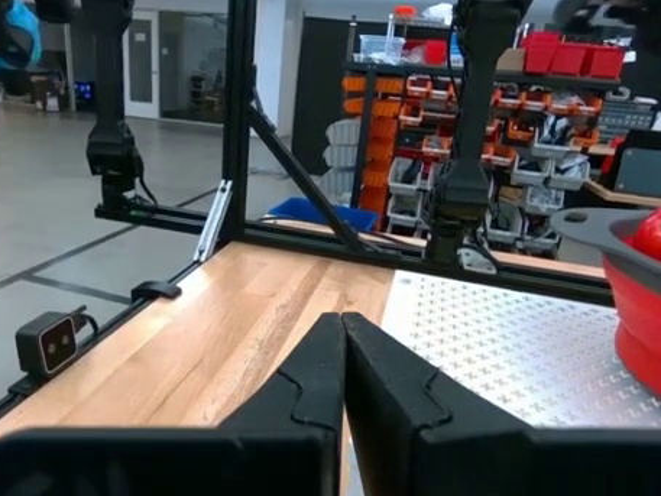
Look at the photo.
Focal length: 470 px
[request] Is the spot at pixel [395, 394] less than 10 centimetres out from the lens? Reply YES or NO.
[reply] YES
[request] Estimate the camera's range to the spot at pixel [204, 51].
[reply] 523 centimetres
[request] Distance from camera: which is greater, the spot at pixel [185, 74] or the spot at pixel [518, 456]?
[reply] the spot at pixel [185, 74]
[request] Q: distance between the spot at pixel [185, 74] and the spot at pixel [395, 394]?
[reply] 593 centimetres
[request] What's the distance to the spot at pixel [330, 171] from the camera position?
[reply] 297 centimetres
